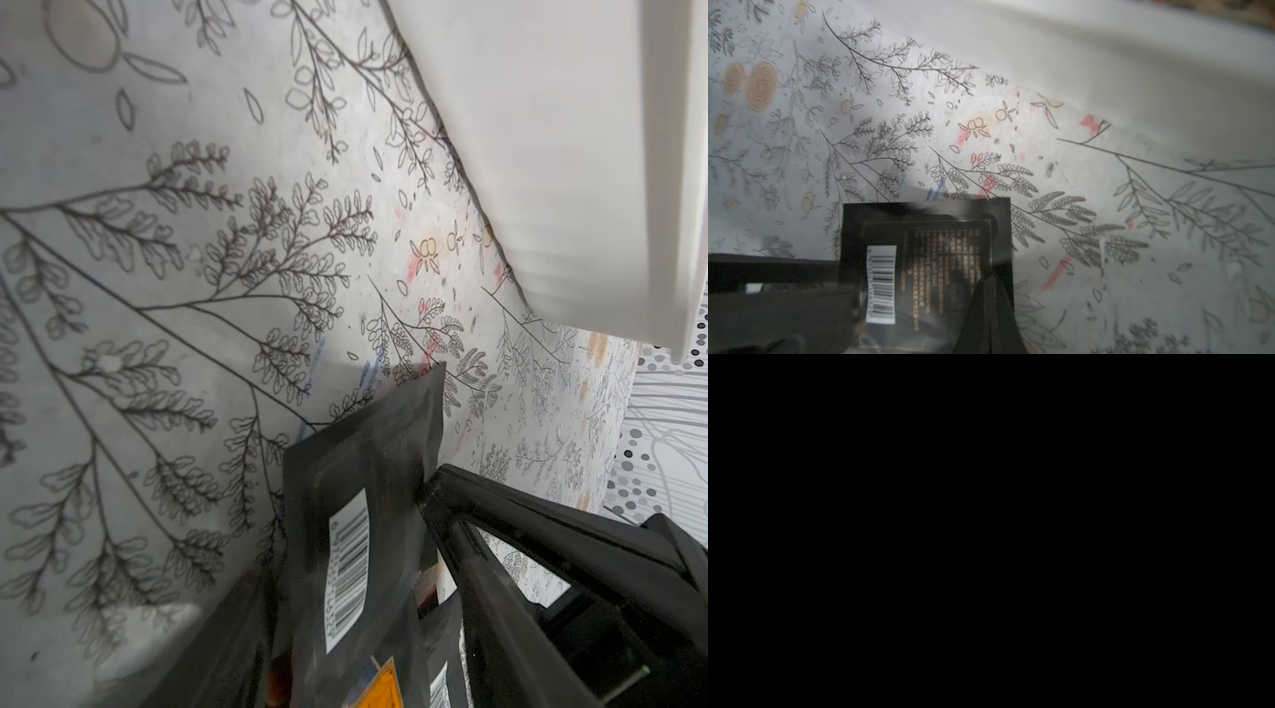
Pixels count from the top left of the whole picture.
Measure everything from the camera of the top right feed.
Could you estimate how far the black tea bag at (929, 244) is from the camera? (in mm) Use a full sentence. From the lens, the black tea bag at (929, 244) is about 103 mm away.
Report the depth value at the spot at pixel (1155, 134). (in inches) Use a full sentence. The spot at pixel (1155, 134) appears at a camera distance of 3.3 in.
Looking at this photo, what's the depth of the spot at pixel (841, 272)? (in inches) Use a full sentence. The spot at pixel (841, 272) is at a depth of 4.3 in.
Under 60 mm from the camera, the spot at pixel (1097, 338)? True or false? False.
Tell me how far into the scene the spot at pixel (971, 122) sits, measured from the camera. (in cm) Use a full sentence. From the viewpoint of this photo, the spot at pixel (971, 122) is 10.9 cm away.
